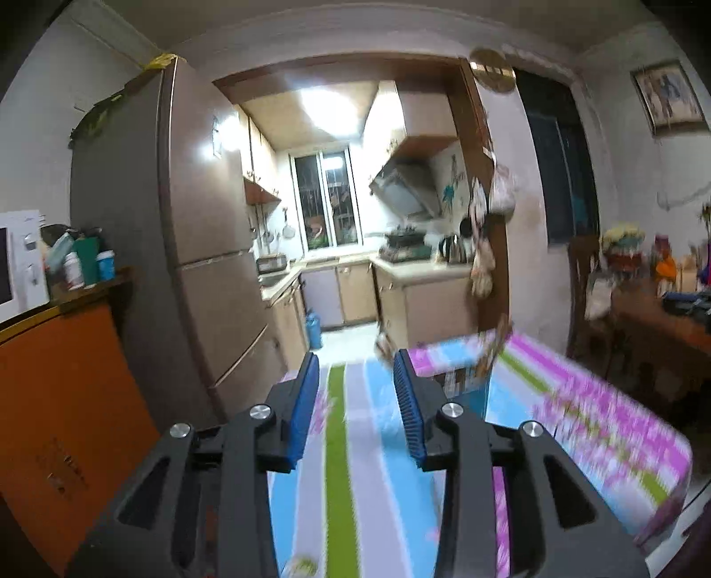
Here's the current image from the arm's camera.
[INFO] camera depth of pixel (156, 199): 22.9 in
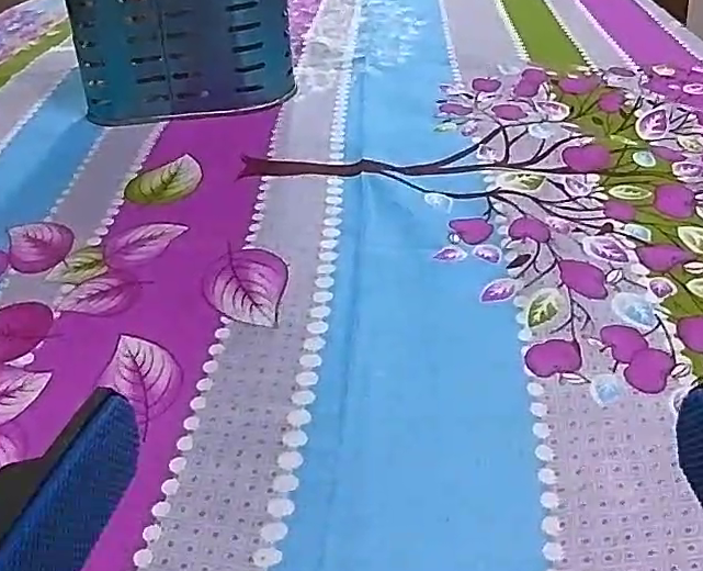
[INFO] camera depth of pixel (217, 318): 10.6 in
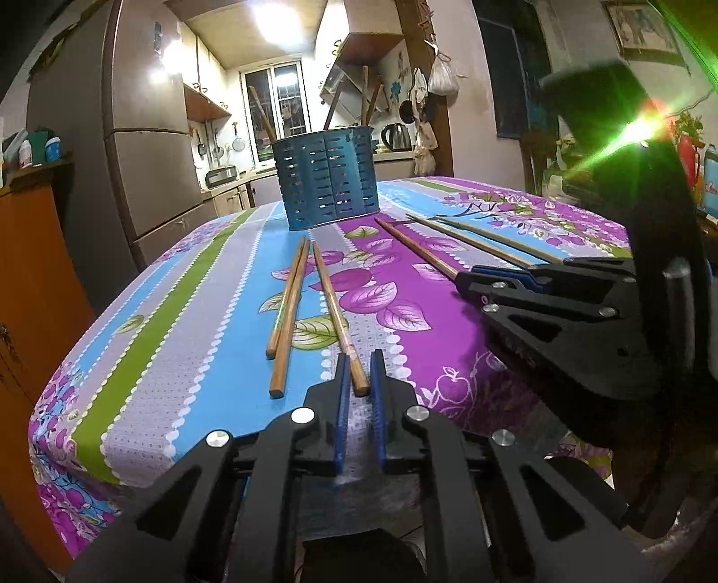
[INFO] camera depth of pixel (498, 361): 4.7 in
